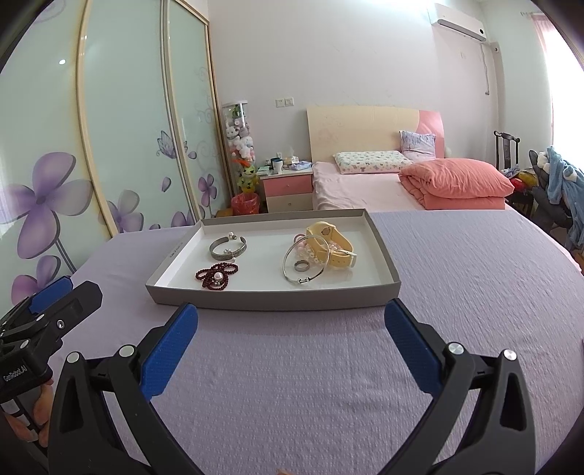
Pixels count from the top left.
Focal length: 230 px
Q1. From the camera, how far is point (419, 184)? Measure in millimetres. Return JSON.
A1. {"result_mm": 1215}

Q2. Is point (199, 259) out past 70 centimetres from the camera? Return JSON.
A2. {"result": false}

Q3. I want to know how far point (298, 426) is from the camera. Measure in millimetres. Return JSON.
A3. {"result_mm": 133}

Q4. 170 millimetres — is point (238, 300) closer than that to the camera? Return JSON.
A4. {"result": false}

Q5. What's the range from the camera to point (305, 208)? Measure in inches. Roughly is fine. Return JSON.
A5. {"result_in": 81}

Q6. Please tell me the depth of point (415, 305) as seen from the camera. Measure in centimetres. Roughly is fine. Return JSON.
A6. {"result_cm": 23}

